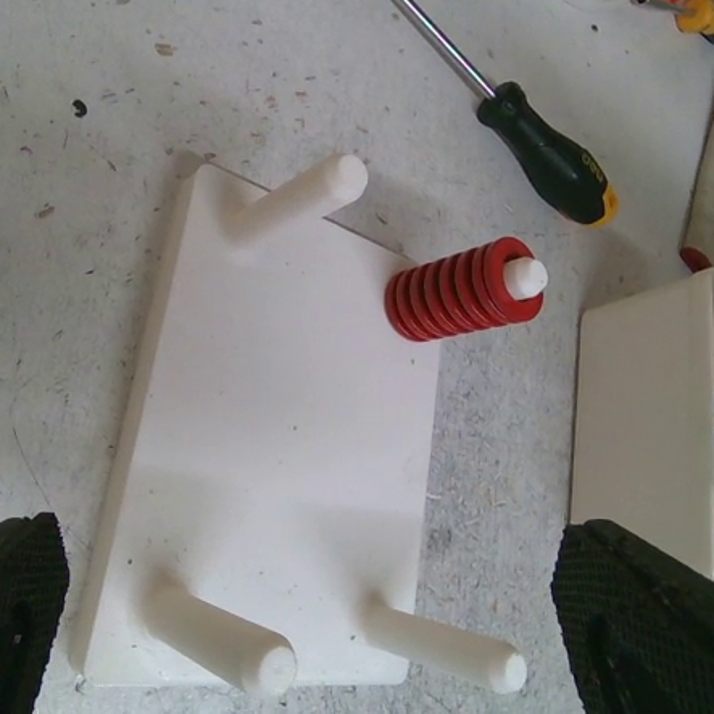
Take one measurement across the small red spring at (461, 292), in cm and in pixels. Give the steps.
Actual size ~ 2.8 cm
Edge pixels: (454, 255), (470, 330)
Size in pixels = sqrt((470 - 454)**2 + (330 - 255)**2) = 77 px
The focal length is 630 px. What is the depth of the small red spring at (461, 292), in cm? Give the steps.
Depth = focal length * actual size / size in pixels = 630 * 2.8 / 77 = 22.9 cm
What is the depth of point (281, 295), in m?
0.218
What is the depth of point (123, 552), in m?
0.175
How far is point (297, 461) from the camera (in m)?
0.211
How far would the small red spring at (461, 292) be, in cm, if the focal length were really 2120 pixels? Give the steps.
Depth = focal length * actual size / size in pixels = 2120 * 2.8 / 77 = 77.1 cm
